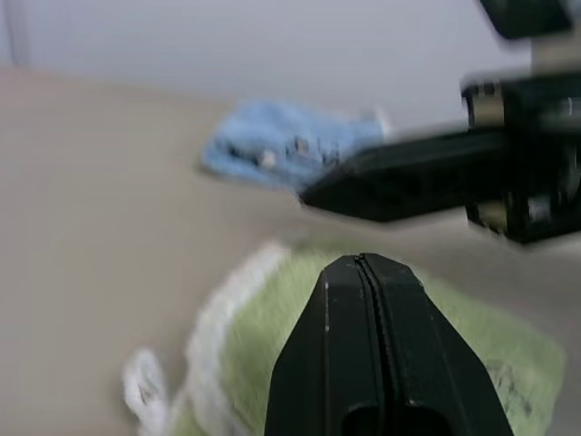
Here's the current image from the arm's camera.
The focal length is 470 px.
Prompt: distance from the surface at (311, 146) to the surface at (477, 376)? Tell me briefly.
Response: Straight line: 31.6cm.

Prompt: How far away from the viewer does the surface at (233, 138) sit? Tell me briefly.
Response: Close to 36.6cm.

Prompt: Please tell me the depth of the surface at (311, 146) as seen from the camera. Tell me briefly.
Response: Roughly 36.8cm from the viewpoint.

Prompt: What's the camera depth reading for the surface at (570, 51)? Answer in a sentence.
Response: I'd say 16.0cm.

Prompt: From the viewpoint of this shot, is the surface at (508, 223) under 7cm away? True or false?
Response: false

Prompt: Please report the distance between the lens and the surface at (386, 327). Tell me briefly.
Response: Roughly 6.7cm.

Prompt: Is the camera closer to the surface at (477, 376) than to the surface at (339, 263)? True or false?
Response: true

